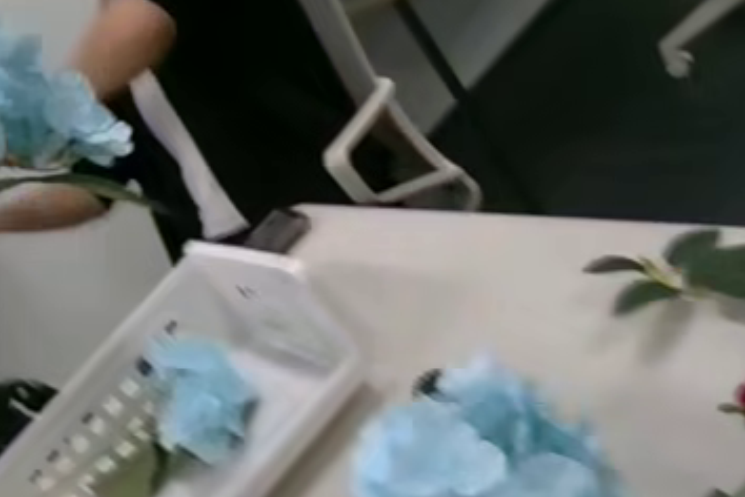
Check whether the blue flower seen at (203, 403) measures more than 170mm from side to side. True or false?

false

Tell me the distance between the camera and the blue flower seen at (203, 403). [millimetres]

724

